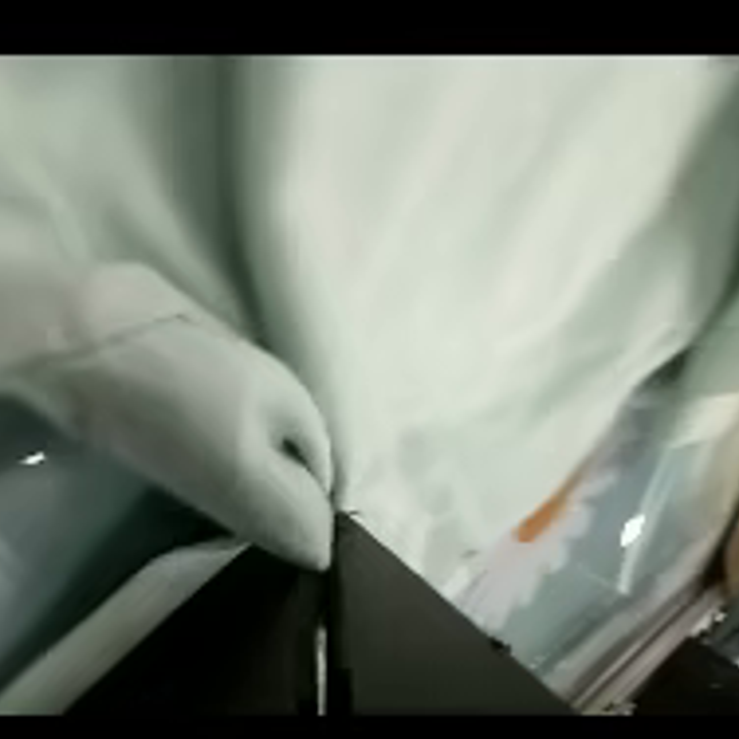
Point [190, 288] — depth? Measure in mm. 148
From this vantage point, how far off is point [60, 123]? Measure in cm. 12.0
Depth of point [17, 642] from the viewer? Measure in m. 0.158
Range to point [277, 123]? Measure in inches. 5.6
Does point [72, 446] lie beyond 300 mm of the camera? no
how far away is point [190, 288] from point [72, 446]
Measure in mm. 31
